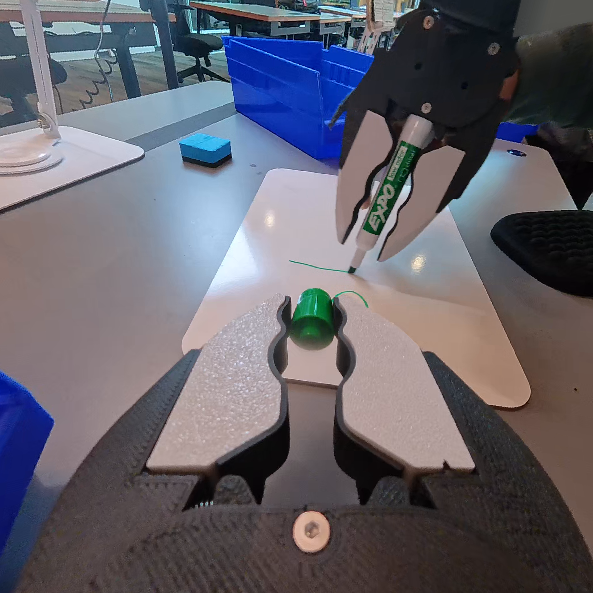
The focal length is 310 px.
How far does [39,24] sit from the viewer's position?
1.154ft

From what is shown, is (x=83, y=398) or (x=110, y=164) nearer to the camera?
(x=83, y=398)

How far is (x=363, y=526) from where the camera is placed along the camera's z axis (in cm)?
4.7

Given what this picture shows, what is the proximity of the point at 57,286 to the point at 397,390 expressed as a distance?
0.849ft

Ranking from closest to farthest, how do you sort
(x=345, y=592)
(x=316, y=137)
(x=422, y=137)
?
1. (x=345, y=592)
2. (x=422, y=137)
3. (x=316, y=137)

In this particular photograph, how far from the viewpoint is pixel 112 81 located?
10.665 feet

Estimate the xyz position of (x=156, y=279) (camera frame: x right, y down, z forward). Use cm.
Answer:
(-10.8, -1.2, 25.2)

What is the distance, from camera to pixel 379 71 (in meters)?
0.21

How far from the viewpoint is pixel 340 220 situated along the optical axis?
24.9 centimetres

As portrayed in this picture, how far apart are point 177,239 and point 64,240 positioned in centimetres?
9.0

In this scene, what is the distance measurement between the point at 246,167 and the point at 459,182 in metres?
0.29

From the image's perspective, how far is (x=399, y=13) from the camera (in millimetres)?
4273

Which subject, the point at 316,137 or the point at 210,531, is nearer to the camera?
the point at 210,531

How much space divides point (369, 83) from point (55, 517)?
0.26m

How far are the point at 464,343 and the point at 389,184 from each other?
0.420 feet

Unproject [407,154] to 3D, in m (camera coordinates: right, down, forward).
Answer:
(0.077, -0.096, 0.216)

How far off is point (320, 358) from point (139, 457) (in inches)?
5.71

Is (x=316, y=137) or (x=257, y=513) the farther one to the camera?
(x=316, y=137)

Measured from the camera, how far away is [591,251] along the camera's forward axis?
0.29 m

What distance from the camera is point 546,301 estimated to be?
0.26 metres

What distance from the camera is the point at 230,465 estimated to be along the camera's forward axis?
0.206ft

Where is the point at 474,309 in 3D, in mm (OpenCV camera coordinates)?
(147, 12, 245)

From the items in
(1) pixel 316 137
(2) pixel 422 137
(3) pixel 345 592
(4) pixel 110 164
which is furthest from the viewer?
(1) pixel 316 137
